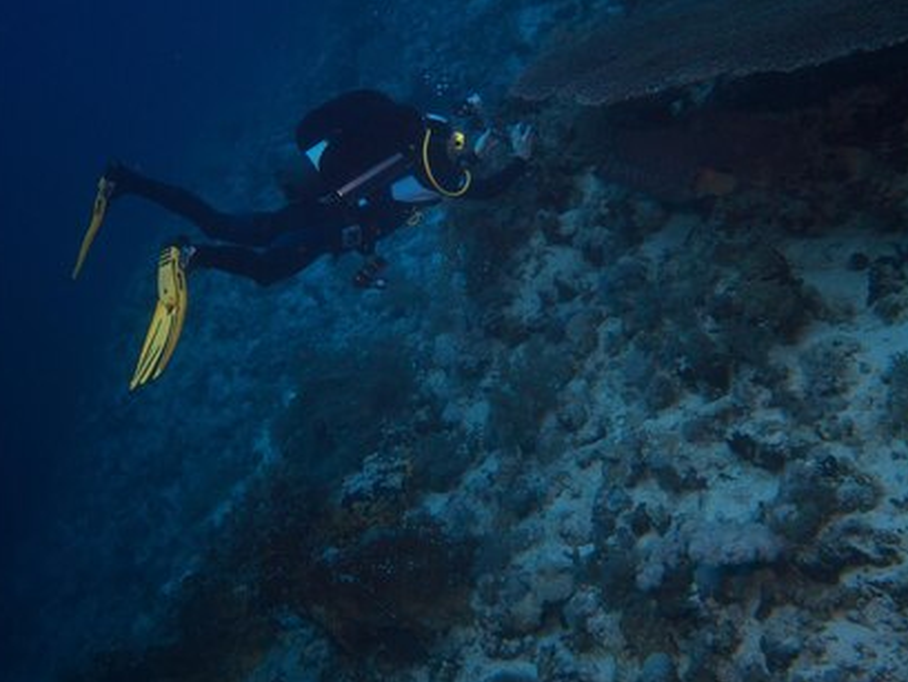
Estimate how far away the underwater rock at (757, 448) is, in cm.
419.9
